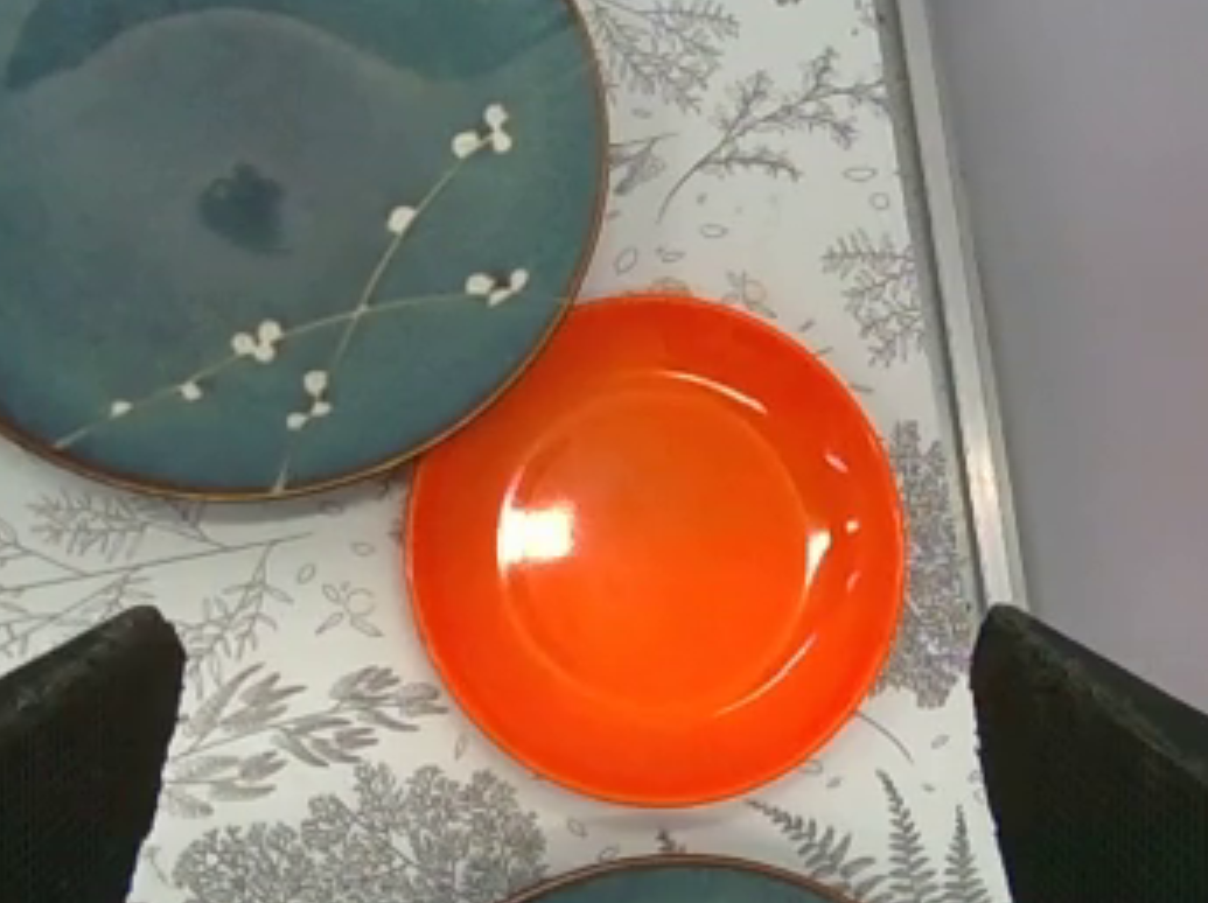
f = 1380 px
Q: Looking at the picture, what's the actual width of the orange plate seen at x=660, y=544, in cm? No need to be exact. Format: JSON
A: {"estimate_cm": 15}
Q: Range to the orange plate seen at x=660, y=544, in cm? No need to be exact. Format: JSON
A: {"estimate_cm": 42}
